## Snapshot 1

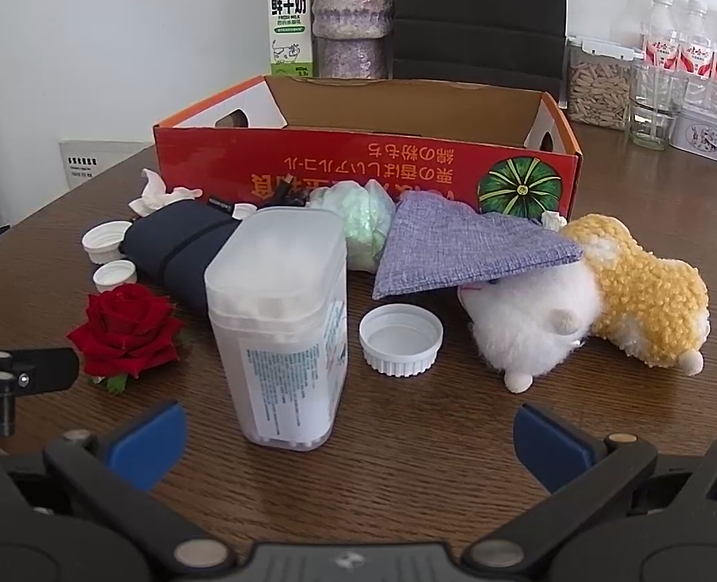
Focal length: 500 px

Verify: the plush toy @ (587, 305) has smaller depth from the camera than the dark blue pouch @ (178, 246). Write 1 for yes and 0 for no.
1

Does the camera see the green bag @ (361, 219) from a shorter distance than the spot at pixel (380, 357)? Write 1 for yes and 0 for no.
0

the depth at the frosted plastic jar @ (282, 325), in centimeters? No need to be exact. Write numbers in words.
seventeen centimetres

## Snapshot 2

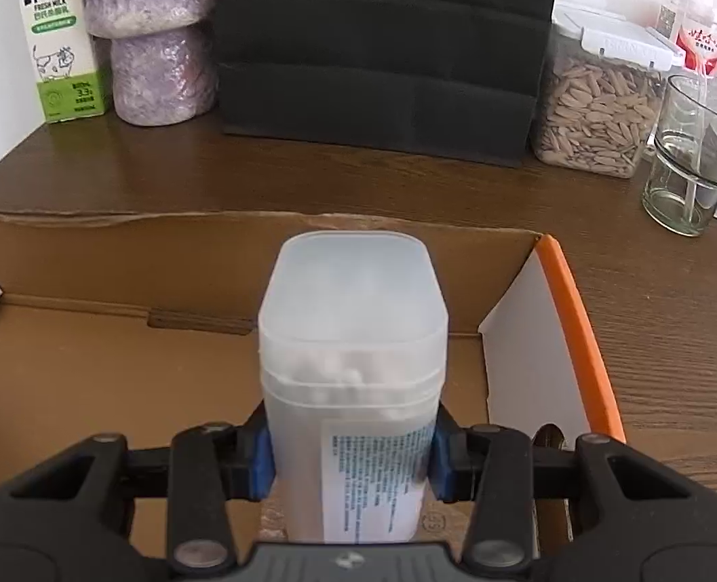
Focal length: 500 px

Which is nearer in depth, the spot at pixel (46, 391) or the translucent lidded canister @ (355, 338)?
the translucent lidded canister @ (355, 338)

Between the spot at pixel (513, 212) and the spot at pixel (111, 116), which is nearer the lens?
the spot at pixel (513, 212)

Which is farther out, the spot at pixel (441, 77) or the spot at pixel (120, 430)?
the spot at pixel (441, 77)

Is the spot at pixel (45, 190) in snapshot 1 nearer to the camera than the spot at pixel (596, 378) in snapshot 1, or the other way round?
the spot at pixel (596, 378) in snapshot 1

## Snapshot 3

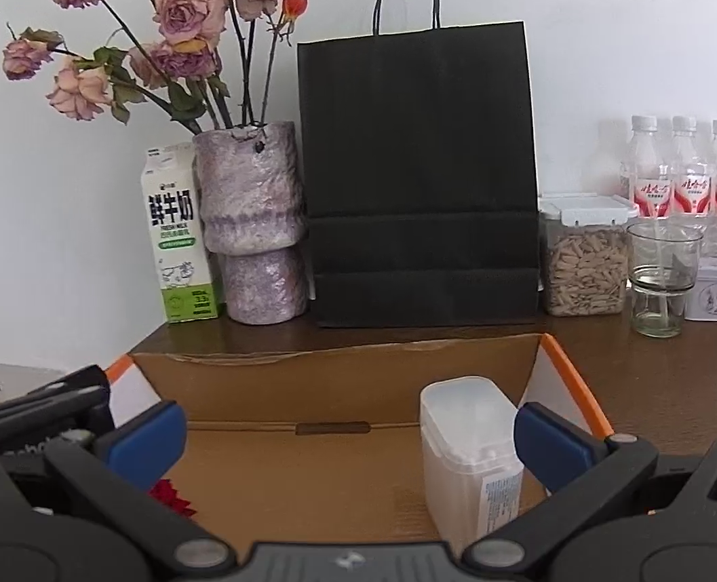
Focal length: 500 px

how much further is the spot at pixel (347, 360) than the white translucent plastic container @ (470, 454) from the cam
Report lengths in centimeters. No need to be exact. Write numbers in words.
fourteen centimetres

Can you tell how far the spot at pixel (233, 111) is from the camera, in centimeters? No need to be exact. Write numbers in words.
fifty-five centimetres

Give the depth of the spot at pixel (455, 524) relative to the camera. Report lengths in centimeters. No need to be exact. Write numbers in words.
twenty-five centimetres

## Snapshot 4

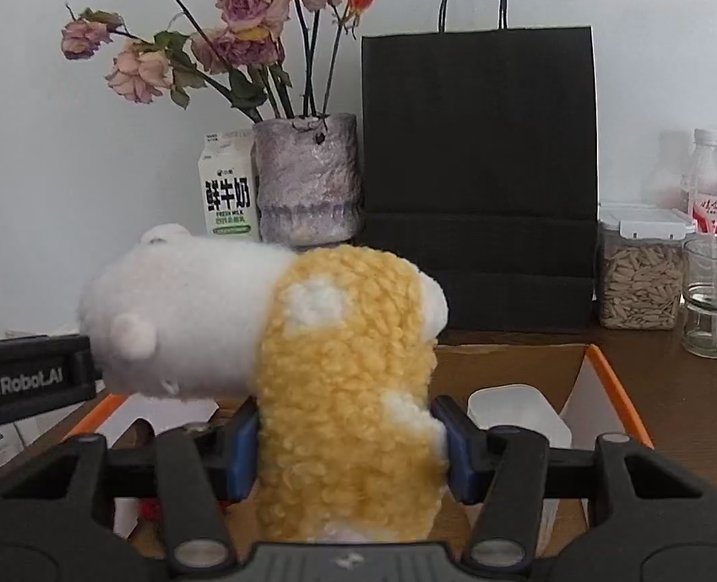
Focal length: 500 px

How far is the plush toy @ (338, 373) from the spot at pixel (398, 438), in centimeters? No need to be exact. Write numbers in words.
two centimetres

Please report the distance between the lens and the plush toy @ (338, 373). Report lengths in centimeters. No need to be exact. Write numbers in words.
twelve centimetres

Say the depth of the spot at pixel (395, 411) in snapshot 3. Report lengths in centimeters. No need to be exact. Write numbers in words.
thirty-eight centimetres

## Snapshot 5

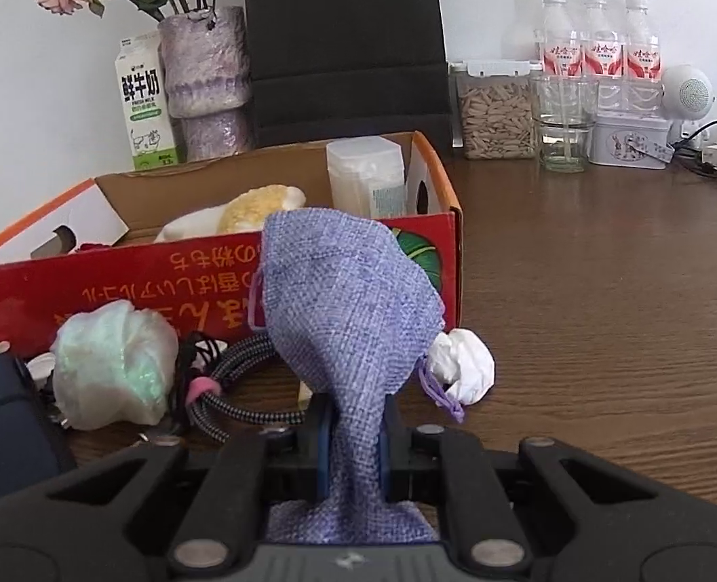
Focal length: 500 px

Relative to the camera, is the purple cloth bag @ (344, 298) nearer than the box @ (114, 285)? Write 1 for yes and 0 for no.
1

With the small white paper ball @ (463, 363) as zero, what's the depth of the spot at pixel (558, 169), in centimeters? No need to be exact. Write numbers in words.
thirty-three centimetres

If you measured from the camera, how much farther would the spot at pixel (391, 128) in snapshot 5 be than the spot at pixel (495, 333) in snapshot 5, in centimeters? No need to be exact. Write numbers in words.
thirty-four centimetres

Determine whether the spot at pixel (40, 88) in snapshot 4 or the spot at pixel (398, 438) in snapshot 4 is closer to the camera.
the spot at pixel (398, 438) in snapshot 4

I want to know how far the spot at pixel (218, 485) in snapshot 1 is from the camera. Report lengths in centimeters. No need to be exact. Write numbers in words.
nineteen centimetres

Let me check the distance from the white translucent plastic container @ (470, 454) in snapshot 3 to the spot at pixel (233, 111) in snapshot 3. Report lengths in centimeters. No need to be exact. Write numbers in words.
forty-seven centimetres

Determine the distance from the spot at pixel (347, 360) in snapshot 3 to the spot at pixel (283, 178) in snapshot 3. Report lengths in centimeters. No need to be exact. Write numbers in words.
twenty-eight centimetres

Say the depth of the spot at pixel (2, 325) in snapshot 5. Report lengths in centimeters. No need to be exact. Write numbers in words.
twenty-seven centimetres

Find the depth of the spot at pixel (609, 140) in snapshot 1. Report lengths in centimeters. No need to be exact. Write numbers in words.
sixty-one centimetres

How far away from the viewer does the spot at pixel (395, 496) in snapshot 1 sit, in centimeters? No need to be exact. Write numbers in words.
nineteen centimetres

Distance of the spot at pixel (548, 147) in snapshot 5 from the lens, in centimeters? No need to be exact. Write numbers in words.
fifty-four centimetres

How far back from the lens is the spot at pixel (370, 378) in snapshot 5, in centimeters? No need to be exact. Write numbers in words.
twelve centimetres

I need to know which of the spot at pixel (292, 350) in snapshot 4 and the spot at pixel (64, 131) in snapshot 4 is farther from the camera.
the spot at pixel (64, 131) in snapshot 4

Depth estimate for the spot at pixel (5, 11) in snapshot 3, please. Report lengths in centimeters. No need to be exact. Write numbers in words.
sixty-six centimetres

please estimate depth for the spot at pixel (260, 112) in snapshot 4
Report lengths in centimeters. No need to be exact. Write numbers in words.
fifty-nine centimetres

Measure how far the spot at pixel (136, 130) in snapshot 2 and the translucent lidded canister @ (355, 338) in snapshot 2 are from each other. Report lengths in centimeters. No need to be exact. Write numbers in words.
forty-three centimetres

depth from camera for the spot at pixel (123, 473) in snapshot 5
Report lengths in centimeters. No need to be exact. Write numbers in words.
eight centimetres

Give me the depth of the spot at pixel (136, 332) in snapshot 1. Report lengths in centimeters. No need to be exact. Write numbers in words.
twenty-four centimetres

